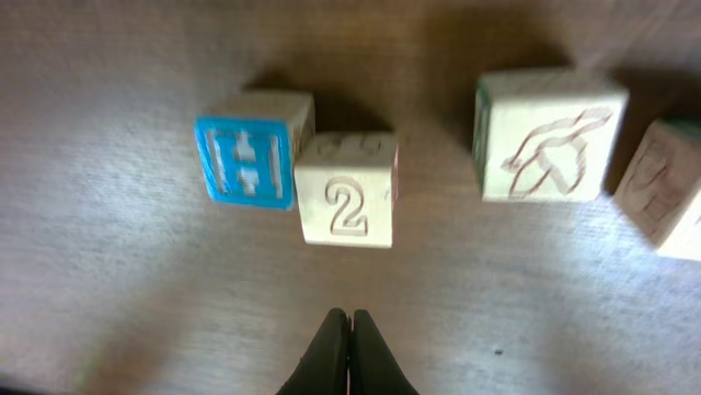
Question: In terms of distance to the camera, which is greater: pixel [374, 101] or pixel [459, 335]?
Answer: pixel [459, 335]

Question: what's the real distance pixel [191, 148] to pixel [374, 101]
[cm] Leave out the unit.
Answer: 7.9

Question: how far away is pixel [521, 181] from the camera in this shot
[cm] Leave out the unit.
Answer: 9.7

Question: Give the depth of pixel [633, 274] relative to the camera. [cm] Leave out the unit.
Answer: 14.0

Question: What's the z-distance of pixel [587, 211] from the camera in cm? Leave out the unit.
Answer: 13.0

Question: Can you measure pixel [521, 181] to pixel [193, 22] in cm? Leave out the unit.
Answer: 11.8

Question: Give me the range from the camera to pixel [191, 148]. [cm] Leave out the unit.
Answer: 14.8

